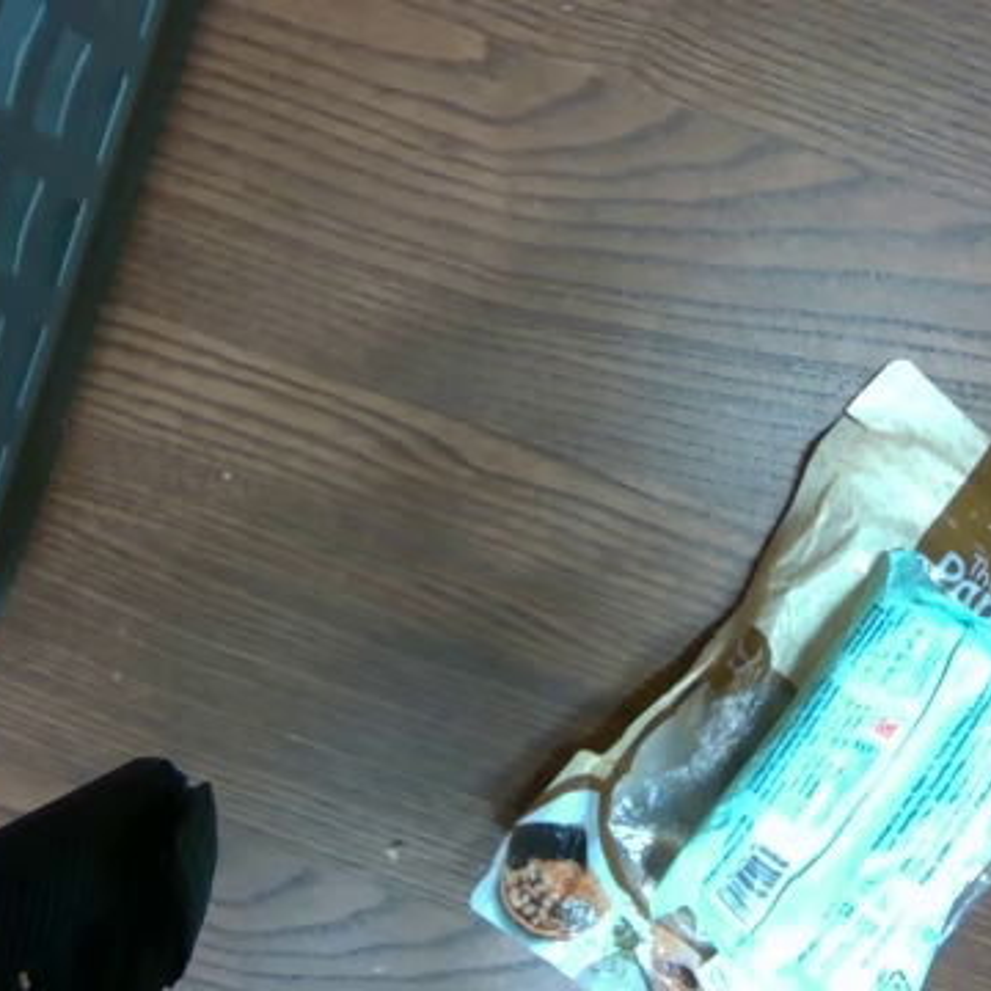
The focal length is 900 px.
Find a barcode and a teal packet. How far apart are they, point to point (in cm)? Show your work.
Barcode: at (752, 882), depth ≈ 25.5 cm
Teal packet: at (887, 788), depth ≈ 25.2 cm
Offset in the image plane ≈ 4.7 cm
Depth offset = 25.5 − 25.2 = 0.3 cm
Total distance = √(offset in the image plane² + depth offset²) = √(4.7² + 0.3²) = 4.7 cm
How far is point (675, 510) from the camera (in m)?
0.300
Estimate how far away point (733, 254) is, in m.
0.295
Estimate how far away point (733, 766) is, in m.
0.266
